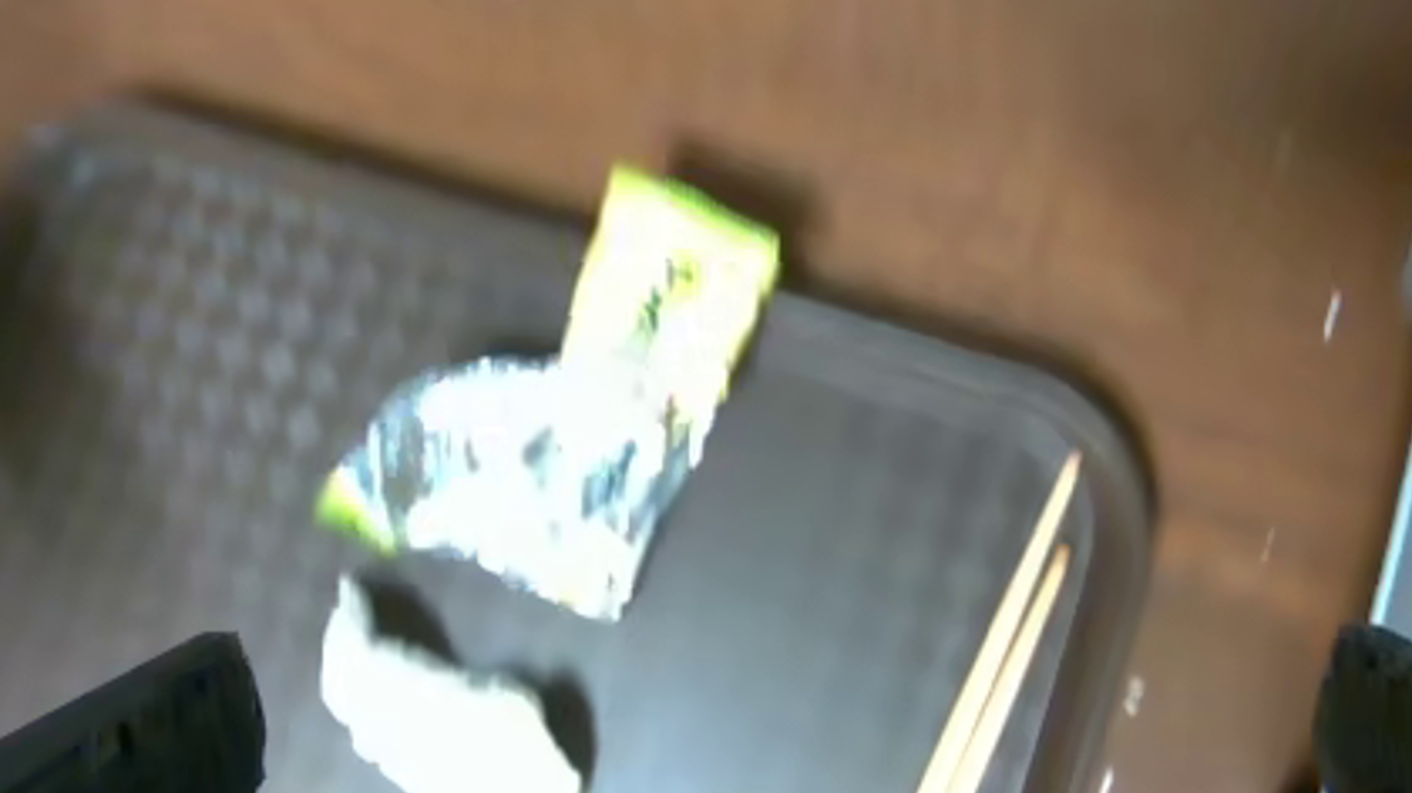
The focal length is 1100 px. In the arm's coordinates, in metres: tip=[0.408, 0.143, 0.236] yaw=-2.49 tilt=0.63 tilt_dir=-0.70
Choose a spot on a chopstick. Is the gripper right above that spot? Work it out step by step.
Chopstick: at (986, 697)
Spot straight below the gripper: (897, 589)
Offset right in the picture: about 0.026 m
Offset up in the picture: about -0.031 m
Picture right, in the arm's axes = (cos(yaw), sin(yaw)) = (cos(-2.49), sin(-2.49)) = (-0.795, -0.606)
Picture up, in the arm's axes = (-sin(yaw), cos(yaw)) = (0.606, -0.795)
Move = offset right * picture right + offset up * picture up = 0.026 * (-0.795, -0.606) + (-0.031) * (0.606, -0.795) = (-0.039, 0.009) m
Target = tip + move = (0.408, 0.143) + (-0.039, 0.009) = (0.369, 0.152) m
Distance to move = sqrt((-0.039)^2 + 0.009^2) = 0.040 m
Lined up (within 0.02 m)? 0.040 >= 0.02, so no
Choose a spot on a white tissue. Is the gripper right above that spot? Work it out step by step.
White tissue: at (448, 730)
Spot straight below the gripper: (897, 589)
Offset right in the picture: about -0.134 m
Offset up in the picture: about -0.042 m
Picture right, in the arm's axes = (cos(yaw), sin(yaw)) = (cos(-2.49), sin(-2.49)) = (-0.795, -0.606)
Picture up, in the arm's axes = (-sin(yaw), cos(yaw)) = (0.606, -0.795)
Move = offset right * picture right + offset up * picture up = -0.134 * (-0.795, -0.606) + (-0.042) * (0.606, -0.795) = (0.081, 0.115) m
Target = tip + move = (0.408, 0.143) + (0.081, 0.115) = (0.489, 0.258) m
Distance to move = sqrt(0.081^2 + 0.115^2) = 0.141 m
Lined up (within 0.02 m)? 0.141 >= 0.02, so no
